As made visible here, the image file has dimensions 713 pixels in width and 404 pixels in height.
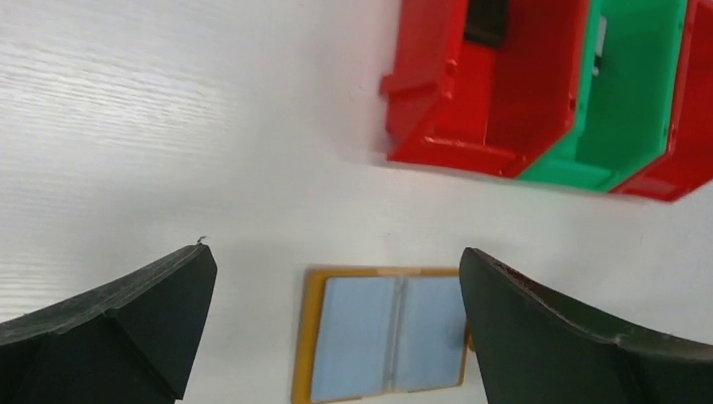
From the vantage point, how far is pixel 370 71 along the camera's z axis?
12.66 inches

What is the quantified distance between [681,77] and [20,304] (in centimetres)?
50.2

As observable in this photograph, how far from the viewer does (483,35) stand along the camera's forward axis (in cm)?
35.2

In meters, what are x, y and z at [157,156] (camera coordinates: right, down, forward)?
(-0.120, -0.028, 0.260)

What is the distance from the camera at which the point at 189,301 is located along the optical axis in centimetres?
12.6

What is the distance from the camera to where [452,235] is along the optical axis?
1.219 feet

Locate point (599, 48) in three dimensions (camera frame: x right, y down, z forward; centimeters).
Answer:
(23.0, -14.5, 41.4)

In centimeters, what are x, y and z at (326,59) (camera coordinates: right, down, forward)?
(-2.1, -9.9, 30.5)

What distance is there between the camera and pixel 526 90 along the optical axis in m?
0.344

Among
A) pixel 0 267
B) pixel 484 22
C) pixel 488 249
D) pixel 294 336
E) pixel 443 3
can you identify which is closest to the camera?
pixel 0 267

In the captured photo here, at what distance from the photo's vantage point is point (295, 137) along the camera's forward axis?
299mm

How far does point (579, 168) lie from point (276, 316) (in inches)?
10.94

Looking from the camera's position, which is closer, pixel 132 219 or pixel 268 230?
pixel 132 219

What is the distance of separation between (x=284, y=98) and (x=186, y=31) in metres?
0.071

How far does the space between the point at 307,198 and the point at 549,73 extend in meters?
0.202

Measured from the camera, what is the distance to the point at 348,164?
0.320 metres

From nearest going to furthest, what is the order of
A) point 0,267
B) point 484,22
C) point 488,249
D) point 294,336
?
point 0,267 < point 294,336 < point 484,22 < point 488,249

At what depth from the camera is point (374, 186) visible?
1.089 feet

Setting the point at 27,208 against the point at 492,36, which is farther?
the point at 492,36

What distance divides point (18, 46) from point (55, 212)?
8.9 cm

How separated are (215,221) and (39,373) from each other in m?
0.217

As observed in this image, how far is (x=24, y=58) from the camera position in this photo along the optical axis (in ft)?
0.740

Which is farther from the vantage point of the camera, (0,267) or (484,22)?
(484,22)
